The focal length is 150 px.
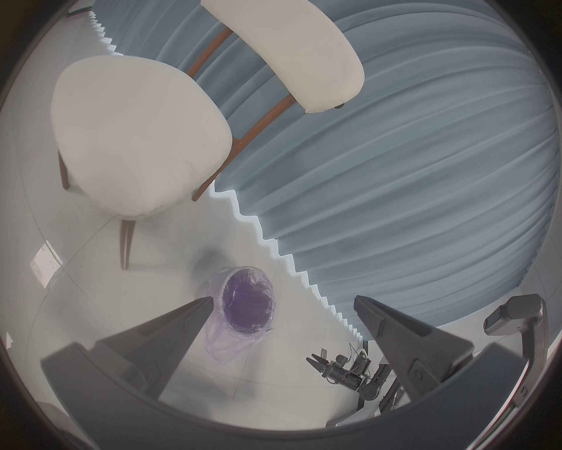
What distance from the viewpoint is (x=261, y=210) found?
0.817 m

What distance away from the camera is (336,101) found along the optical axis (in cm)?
21.7

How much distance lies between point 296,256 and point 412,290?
1000 mm

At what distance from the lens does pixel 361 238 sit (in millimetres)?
796

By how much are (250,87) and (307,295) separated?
125.8cm

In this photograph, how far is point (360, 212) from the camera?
68.2 cm

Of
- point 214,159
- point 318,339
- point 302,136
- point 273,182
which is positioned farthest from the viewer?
point 318,339

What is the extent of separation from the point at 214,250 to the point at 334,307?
1297 millimetres

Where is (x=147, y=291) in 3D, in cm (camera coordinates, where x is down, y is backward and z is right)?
(22.2, -37.7, -44.6)

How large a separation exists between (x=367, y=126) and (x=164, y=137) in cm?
61.7

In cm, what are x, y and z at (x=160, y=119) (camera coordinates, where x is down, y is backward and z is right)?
(-17.4, -17.7, -19.9)

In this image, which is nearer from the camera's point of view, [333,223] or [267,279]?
[267,279]

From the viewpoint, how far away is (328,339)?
1.113m

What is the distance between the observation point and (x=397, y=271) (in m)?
0.849

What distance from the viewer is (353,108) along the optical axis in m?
0.461

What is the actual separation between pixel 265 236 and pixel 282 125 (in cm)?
57.1

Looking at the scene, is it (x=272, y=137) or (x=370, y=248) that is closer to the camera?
(x=272, y=137)

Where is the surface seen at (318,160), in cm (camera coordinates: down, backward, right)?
(-25.6, -56.3, 14.9)

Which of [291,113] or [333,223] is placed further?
[333,223]

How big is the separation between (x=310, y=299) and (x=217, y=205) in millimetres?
940

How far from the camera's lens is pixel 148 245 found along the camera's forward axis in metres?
0.434

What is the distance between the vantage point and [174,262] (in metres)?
0.494

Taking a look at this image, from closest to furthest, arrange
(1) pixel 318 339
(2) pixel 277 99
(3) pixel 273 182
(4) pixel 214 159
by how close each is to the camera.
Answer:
1. (4) pixel 214 159
2. (2) pixel 277 99
3. (3) pixel 273 182
4. (1) pixel 318 339
